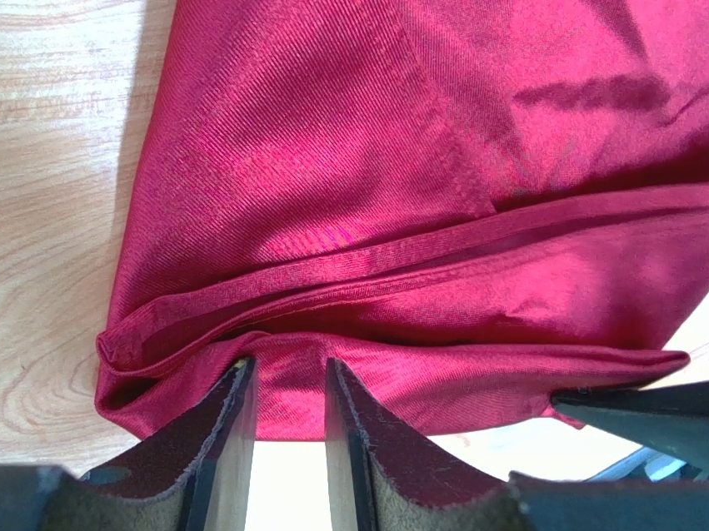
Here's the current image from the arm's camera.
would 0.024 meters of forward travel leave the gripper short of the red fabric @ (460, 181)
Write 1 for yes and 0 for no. 1
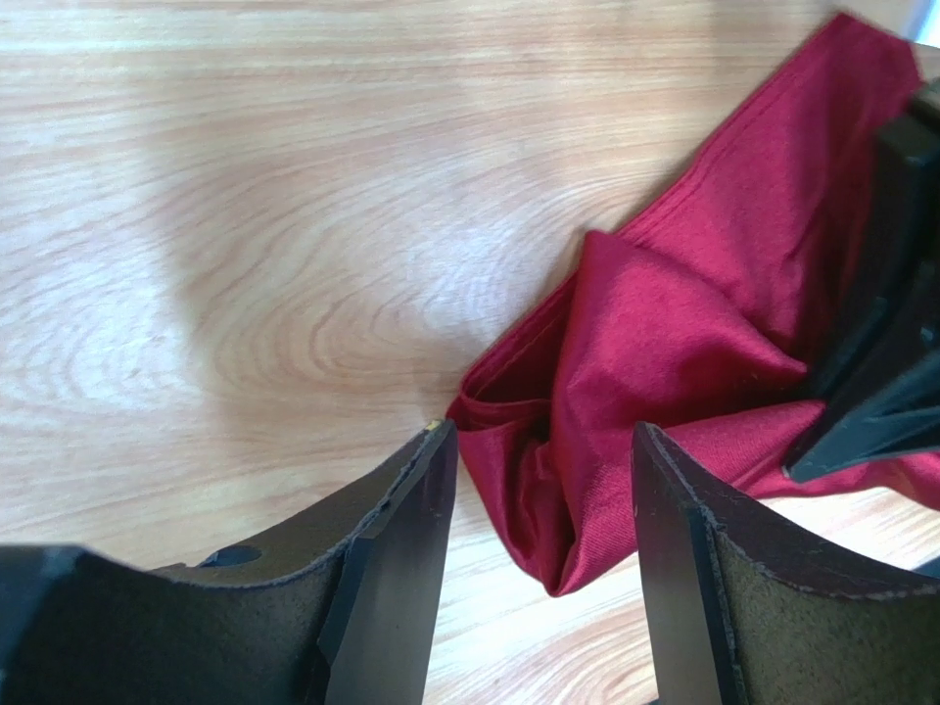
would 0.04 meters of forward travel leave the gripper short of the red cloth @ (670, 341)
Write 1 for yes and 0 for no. 1
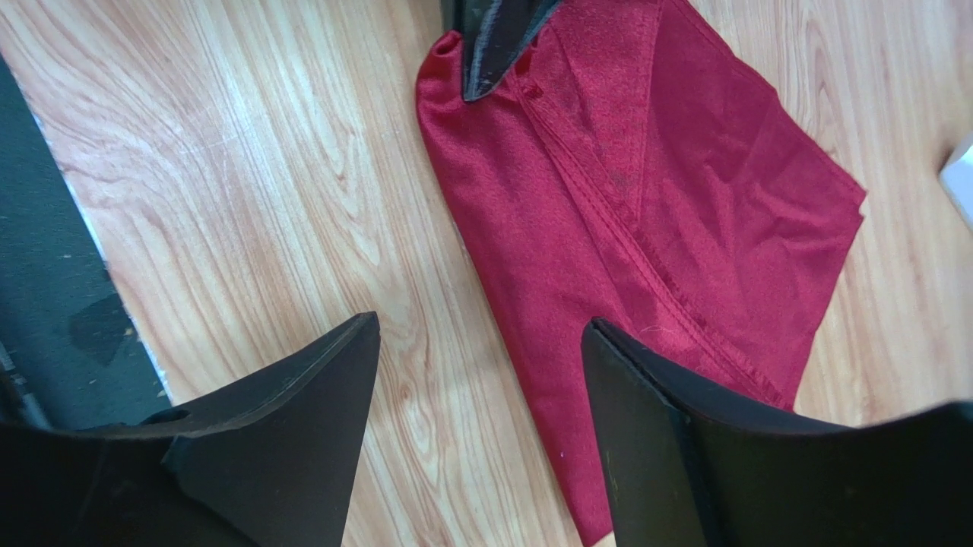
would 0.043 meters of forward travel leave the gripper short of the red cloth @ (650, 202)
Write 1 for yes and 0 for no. 1
